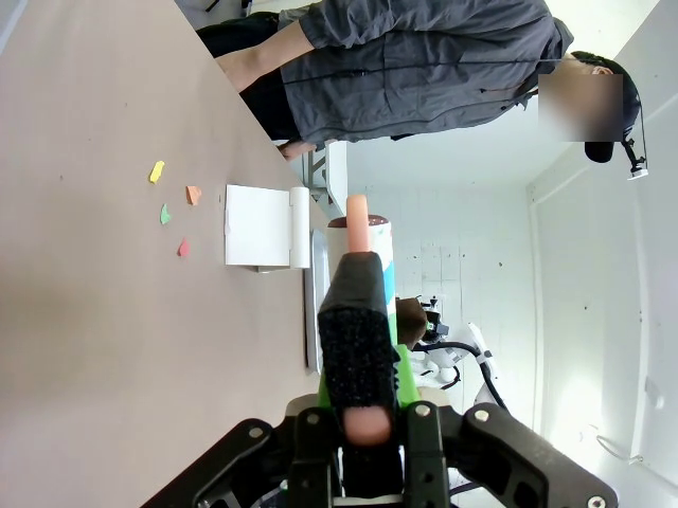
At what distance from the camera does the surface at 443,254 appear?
4.109 meters

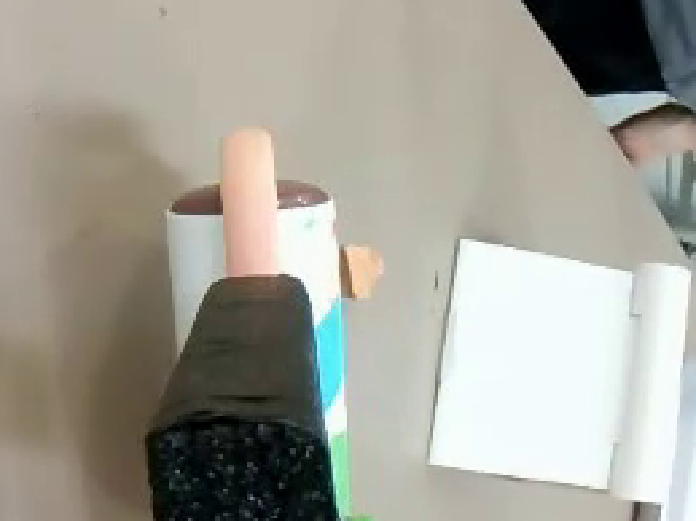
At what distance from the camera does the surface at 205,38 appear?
0.282 meters

